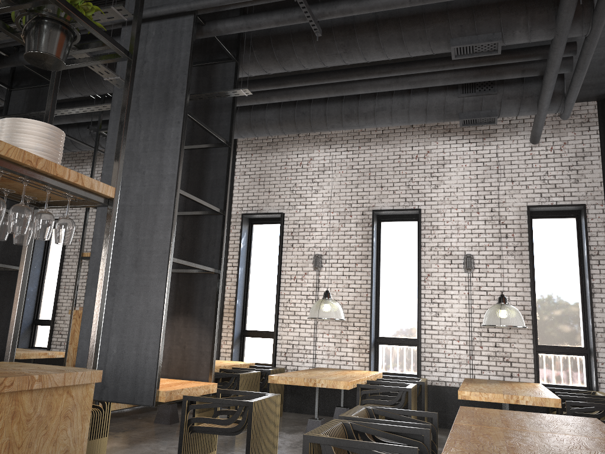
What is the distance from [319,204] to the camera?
9212mm

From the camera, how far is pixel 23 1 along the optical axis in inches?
106

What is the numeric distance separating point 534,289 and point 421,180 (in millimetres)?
2438

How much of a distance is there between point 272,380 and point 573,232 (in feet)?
17.0

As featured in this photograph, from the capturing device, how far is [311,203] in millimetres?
9277

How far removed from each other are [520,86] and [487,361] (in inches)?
156

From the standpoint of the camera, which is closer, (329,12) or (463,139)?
(329,12)

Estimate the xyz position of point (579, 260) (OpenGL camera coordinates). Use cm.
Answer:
(419, -67, -792)

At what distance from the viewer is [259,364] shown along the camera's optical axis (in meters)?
9.19

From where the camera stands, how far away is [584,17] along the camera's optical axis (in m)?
4.99

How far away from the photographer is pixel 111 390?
4.42 meters

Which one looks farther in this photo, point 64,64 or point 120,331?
point 120,331

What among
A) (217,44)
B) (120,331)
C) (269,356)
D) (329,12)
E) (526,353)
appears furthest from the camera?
(269,356)

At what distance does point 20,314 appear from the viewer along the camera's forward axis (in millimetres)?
3031

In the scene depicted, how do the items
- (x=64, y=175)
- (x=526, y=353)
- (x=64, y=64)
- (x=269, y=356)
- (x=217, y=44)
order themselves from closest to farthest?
(x=64, y=175) < (x=64, y=64) < (x=217, y=44) < (x=526, y=353) < (x=269, y=356)

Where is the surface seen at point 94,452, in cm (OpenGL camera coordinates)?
(-200, -227, -504)

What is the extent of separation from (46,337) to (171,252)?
786 cm

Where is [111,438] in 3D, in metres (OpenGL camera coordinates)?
(-2.16, -2.52, -5.94)

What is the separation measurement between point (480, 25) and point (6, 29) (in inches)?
167

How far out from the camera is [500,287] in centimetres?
794

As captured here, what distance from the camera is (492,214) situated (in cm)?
823

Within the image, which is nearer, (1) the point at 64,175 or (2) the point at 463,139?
(1) the point at 64,175

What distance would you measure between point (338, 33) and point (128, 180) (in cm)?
273
